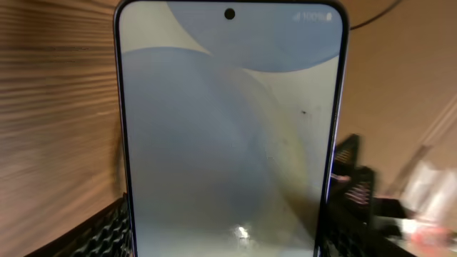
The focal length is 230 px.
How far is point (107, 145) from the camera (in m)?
0.168
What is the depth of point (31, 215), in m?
0.140
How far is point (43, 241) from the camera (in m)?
0.157
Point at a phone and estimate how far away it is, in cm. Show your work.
Pixel: (230, 65)
Opposite edges: (122, 128), (335, 128)
Size in the image = 335 - 122 = 213 px
Physical size ~ 7.6 cm
Depth = focal length * physical size / size in the image = 230 * 7.6 / 213 = 8.2 cm
